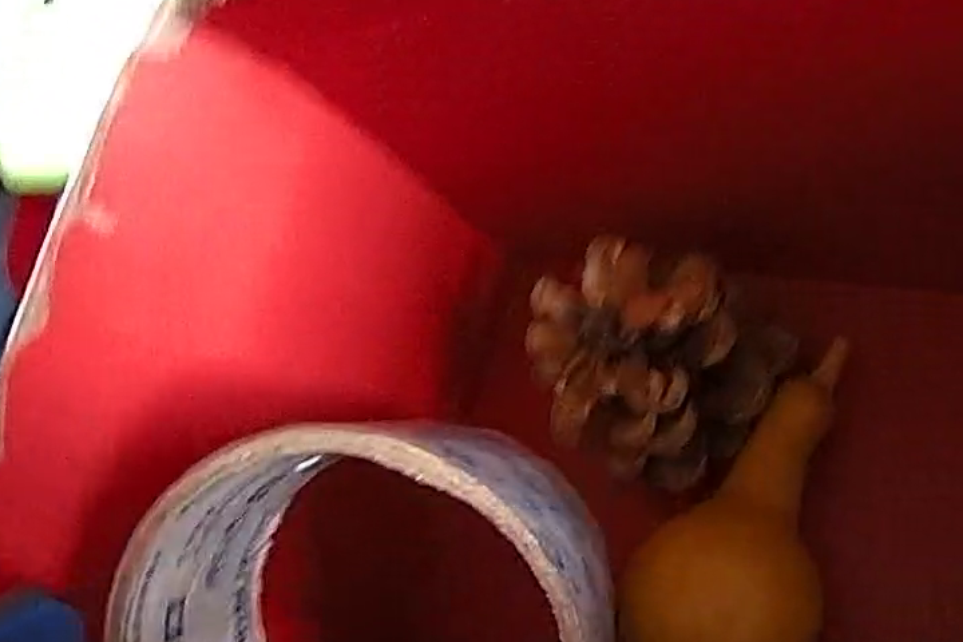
[INFO] the pine cone at pixel (649, 359) aperture needed: 5.3 cm
[INFO] real distance the pine cone at pixel (649, 359) to the yellow gourd at pixel (724, 594): 5.0 cm
